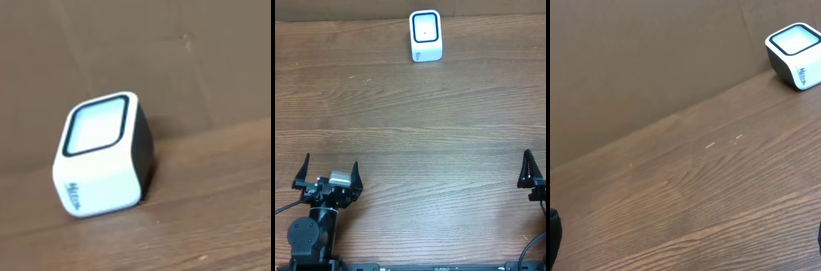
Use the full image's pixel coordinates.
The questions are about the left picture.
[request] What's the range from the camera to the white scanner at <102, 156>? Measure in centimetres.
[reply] 54.9
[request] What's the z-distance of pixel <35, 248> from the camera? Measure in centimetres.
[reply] 56.2
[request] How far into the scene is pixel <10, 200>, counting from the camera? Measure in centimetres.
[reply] 70.9
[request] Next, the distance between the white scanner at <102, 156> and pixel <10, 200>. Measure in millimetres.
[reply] 211
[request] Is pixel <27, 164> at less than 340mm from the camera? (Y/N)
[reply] N
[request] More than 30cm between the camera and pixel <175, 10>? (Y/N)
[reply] Y
